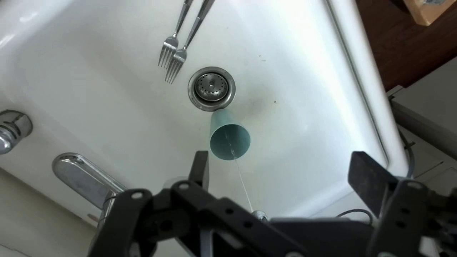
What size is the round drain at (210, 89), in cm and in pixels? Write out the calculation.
Physical size ≈ 11.4 cm
Edge pixels: (187, 89), (235, 89)
Apparent size = 235 - 187 = 48 px
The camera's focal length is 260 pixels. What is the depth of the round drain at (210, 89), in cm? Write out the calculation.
Distance from the camera = focal length * physical size / apparent size = 260 * 11.4 / 48 = 61.8 cm
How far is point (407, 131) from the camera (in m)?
1.60
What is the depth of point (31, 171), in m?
0.43
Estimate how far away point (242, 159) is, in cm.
74.1
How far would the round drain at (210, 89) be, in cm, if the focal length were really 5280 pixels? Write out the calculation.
Distance from the camera = focal length * physical size / apparent size = 5280 * 11.4 / 48 = 1254.0 cm
